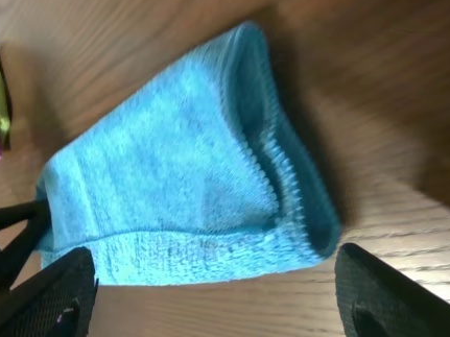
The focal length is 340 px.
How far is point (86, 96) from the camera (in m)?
0.271
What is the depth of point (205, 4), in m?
0.165
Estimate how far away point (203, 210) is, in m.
0.164
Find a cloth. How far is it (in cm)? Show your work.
Pixel: (183, 189)
Edge pixels: (130, 97), (208, 282)
Apparent span = sqrt((208 - 130)^2 + (282 - 97)^2) = 201 px
Physical span: about 10.5 cm
Distance = focal length * physical span / apparent span = 340 * 10.5 / 201 = 17.8 cm
